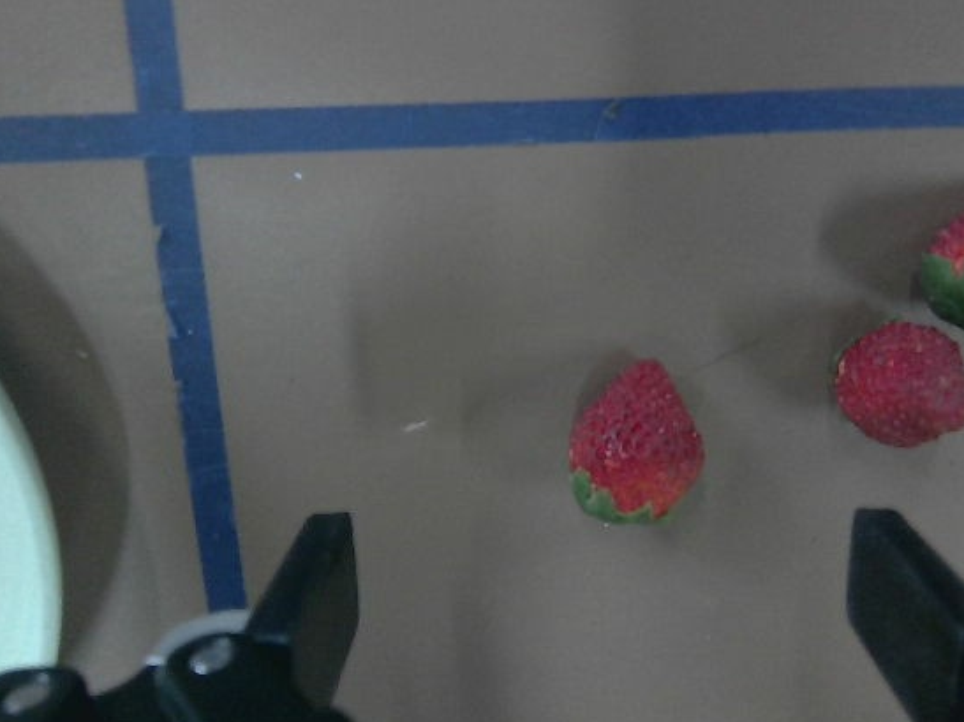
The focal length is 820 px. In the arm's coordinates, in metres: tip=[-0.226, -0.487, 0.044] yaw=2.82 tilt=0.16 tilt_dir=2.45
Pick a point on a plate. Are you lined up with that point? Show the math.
Plate: pixel (11, 564)
Spot straight below the gripper: (569, 457)
Gap right in the image ≈ -0.126 m
Gap up in the image ≈ -0.017 m
Image right, in the arm's axes = (cos(yaw), sin(yaw)) = (cos(2.82), sin(2.82)) = (-0.949, 0.316)
Image up, in the arm's axes = (-sin(yaw), cos(yaw)) = (-0.316, -0.949)
Move = gap right × image right + gap up × image up = -0.126 × (-0.949, 0.316) + (-0.017) × (-0.316, -0.949) = (0.125, -0.024) m
Target = tip + move = (-0.226, -0.487) + (0.125, -0.024) = (-0.101, -0.511) m
Distance to move = √(0.125² + (-0.024)²) = 0.127 m
Lined up (within 0.02 m)? 0.127 ≥ 0.02, so no
